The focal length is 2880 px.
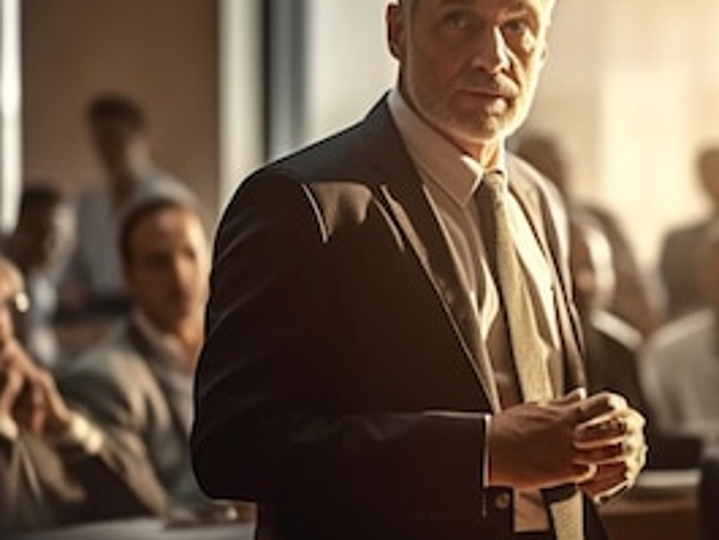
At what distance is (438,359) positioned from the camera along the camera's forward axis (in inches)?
144

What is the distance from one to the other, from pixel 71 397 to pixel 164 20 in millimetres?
7528

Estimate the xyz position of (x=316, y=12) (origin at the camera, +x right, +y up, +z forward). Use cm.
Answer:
(-22, 132, 1469)

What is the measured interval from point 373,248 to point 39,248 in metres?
7.62

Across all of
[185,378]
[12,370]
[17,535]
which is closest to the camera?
[17,535]

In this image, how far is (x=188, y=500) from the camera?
6585 millimetres

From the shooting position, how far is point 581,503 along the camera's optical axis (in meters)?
3.82

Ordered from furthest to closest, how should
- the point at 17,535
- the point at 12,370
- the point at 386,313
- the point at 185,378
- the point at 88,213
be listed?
the point at 88,213
the point at 185,378
the point at 12,370
the point at 386,313
the point at 17,535

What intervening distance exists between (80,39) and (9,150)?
820 mm

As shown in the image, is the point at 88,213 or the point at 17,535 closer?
the point at 17,535

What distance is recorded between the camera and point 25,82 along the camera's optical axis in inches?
575

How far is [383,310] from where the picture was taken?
3.64 meters

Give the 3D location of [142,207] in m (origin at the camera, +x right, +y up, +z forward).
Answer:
(-0.56, 0.16, 7.41)

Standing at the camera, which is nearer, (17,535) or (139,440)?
(17,535)

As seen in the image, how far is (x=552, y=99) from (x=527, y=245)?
1041 centimetres

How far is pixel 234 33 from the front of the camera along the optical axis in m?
14.3

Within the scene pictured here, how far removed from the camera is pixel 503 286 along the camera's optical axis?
3768mm

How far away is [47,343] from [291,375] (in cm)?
723

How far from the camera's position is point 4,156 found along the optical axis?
15.0 metres

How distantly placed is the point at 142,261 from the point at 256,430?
12.6ft

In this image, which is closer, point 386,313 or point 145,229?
point 386,313

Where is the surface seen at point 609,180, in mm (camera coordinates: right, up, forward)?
(1216, 436, 13988)

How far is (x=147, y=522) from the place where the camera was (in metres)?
6.04
